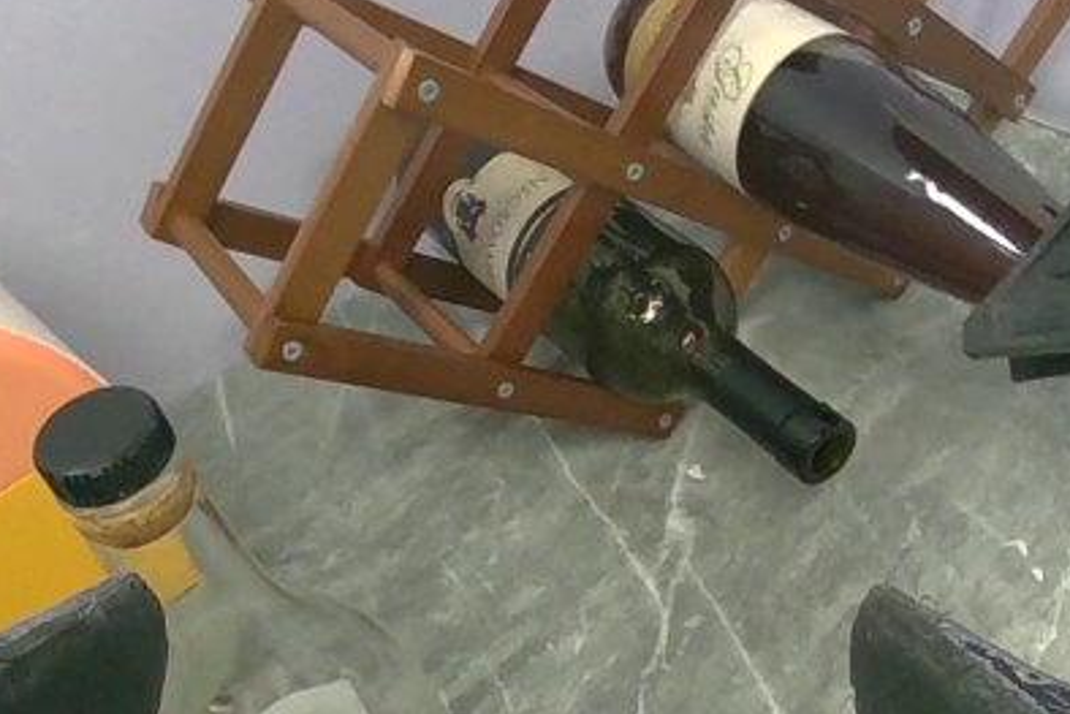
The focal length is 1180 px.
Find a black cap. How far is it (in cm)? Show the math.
Position in the image: (109, 438)
Edges: (48, 483), (161, 408)
Apparent size = √((161 - 48)² + (483 - 408)²) = 136 px
True size ≈ 2.8 cm
Distance from the camera = focal length × true size / apparent size = 1180 × 2.8 / 136 = 24.3 cm
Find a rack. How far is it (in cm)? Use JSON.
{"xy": [454, 93], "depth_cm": 39.9}
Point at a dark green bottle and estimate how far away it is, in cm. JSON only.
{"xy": [644, 316], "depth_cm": 49.5}
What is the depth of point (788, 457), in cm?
44.9
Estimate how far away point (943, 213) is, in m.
0.414
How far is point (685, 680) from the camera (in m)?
0.480
